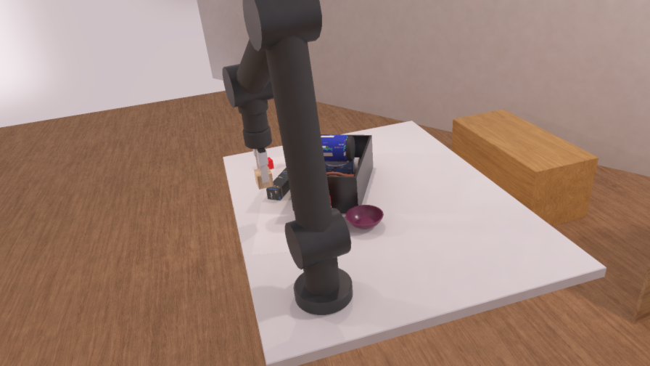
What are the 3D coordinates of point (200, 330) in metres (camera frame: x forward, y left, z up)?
(2.227, 0.596, -0.704)

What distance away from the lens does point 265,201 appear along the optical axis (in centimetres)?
145.8

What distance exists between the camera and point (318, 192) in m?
0.909

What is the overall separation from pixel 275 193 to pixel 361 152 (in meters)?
0.336

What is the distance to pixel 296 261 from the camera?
3.220 ft

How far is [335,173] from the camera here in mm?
1354

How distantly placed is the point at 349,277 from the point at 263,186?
1.299 feet

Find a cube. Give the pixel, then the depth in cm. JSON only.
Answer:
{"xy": [260, 179], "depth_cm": 129.0}

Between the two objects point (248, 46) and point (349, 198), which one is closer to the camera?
point (248, 46)

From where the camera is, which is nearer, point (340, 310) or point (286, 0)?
point (286, 0)

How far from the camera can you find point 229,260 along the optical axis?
2691 mm

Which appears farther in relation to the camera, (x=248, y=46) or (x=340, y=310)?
(x=340, y=310)

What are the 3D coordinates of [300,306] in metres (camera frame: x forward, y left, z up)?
(1.019, 0.053, -0.270)

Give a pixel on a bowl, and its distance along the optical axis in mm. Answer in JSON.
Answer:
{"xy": [364, 216], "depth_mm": 1322}

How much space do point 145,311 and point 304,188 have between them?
1830 millimetres

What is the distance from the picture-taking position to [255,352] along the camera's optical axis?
2.077 metres

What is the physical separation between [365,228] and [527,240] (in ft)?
1.344

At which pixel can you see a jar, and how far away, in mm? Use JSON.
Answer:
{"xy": [338, 148], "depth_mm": 1415}

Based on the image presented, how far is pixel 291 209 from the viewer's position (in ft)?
4.602

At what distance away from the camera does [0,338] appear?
2294 mm
